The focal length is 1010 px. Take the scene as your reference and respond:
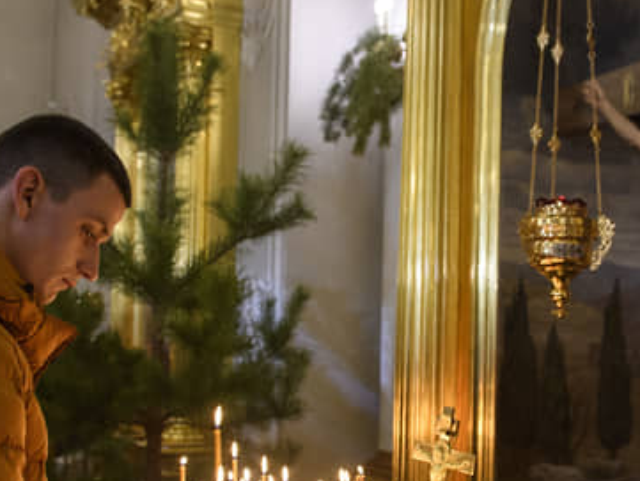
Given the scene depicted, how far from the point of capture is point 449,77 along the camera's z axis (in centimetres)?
412

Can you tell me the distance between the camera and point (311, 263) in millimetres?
5291

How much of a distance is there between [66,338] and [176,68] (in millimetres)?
2599

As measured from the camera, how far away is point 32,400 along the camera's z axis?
4.84 ft

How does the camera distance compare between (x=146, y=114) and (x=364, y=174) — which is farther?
(x=364, y=174)

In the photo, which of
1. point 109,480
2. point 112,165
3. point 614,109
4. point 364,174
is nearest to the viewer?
point 112,165

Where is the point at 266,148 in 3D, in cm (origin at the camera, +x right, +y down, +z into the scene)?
(-28, -49, 556)

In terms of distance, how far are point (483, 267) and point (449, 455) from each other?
30.6 inches

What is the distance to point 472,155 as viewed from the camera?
13.5 feet

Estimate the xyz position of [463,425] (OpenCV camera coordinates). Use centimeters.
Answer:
(57, 73, 395)

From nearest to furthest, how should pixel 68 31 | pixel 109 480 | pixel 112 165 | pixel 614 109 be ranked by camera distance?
pixel 112 165, pixel 614 109, pixel 109 480, pixel 68 31

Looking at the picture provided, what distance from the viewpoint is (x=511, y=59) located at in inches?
151

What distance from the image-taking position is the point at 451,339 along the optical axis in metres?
4.00

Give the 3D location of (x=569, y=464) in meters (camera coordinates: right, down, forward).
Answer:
(0.85, 0.76, 3.35)

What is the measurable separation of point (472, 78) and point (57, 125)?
9.33 feet

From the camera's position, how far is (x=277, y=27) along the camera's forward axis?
5533mm

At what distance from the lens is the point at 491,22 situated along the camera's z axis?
12.8 feet

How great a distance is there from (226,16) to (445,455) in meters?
3.43

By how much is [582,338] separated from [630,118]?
730mm

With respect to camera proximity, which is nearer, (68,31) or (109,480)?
(109,480)

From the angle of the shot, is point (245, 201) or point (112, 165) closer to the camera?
point (112, 165)

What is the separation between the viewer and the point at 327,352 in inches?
207

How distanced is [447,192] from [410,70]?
1.80 ft
